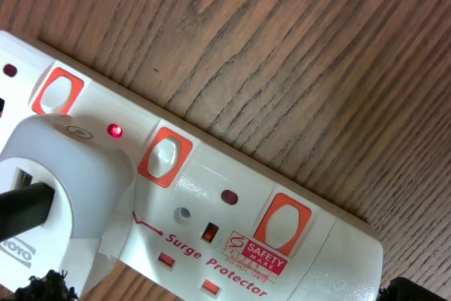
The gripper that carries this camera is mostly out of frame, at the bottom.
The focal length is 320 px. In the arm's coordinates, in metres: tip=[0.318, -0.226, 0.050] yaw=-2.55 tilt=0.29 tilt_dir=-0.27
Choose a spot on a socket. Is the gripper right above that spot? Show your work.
Socket: at (217, 226)
Where the gripper would land: (248, 247)
Error right in the picture ~ -0.013 m
Error up in the picture ~ 0.008 m
Picture right, in the arm's axes = (cos(yaw), sin(yaw)) = (cos(-2.55), sin(-2.55)) = (-0.830, -0.558)
Picture up, in the arm's axes = (-sin(yaw), cos(yaw)) = (0.558, -0.830)
Move = error right * picture right + error up * picture up = -0.013 * (-0.830, -0.558) + 0.008 * (0.558, -0.830) = (0.015, 0.001) m
Goal = tip + move = (0.318, -0.226) + (0.015, 0.001) = (0.333, -0.225) m
Distance to move = sqrt(0.015**2 + 0.001**2) = 0.015 m
Lined up (within 0.02 m)? 0.015 < 0.02, so yes
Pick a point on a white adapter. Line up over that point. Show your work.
White adapter: at (60, 198)
Where the gripper would land: (248, 247)
Error right in the picture ~ -0.056 m
Error up in the picture ~ 0.026 m
Picture right, in the arm's axes = (cos(yaw), sin(yaw)) = (cos(-2.55), sin(-2.55)) = (-0.830, -0.558)
Picture up, in the arm's axes = (-sin(yaw), cos(yaw)) = (0.558, -0.830)
Move = error right * picture right + error up * picture up = -0.056 * (-0.830, -0.558) + 0.026 * (0.558, -0.830) = (0.061, 0.010) m
Goal = tip + move = (0.318, -0.226) + (0.061, 0.010) = (0.379, -0.216) m
Distance to move = sqrt(0.061**2 + 0.010**2) = 0.062 m
Already lined up (within 0.02 m)? 0.062 >= 0.02, so no
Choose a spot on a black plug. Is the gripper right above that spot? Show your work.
Black plug: at (11, 210)
Where the gripper would land: (248, 247)
Error right in the picture ~ -0.060 m
Error up in the picture ~ 0.026 m
Picture right, in the arm's axes = (cos(yaw), sin(yaw)) = (cos(-2.55), sin(-2.55)) = (-0.830, -0.558)
Picture up, in the arm's axes = (-sin(yaw), cos(yaw)) = (0.558, -0.830)
Move = error right * picture right + error up * picture up = -0.060 * (-0.830, -0.558) + 0.026 * (0.558, -0.830) = (0.064, 0.012) m
Goal = tip + move = (0.318, -0.226) + (0.064, 0.012) = (0.382, -0.214) m
Distance to move = sqrt(0.064**2 + 0.012**2) = 0.065 m
Lined up (within 0.02 m)? 0.065 >= 0.02, so no
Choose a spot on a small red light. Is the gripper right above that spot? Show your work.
Small red light: at (115, 130)
Where the gripper would land: (248, 247)
Error right in the picture ~ -0.056 m
Error up in the picture ~ 0.045 m
Picture right, in the arm's axes = (cos(yaw), sin(yaw)) = (cos(-2.55), sin(-2.55)) = (-0.830, -0.558)
Picture up, in the arm's axes = (-sin(yaw), cos(yaw)) = (0.558, -0.830)
Move = error right * picture right + error up * picture up = -0.056 * (-0.830, -0.558) + 0.045 * (0.558, -0.830) = (0.072, -0.006) m
Goal = tip + move = (0.318, -0.226) + (0.072, -0.006) = (0.390, -0.232) m
Distance to move = sqrt(0.072**2 + (-0.006)**2) = 0.072 m
Lined up (within 0.02 m)? 0.072 >= 0.02, so no
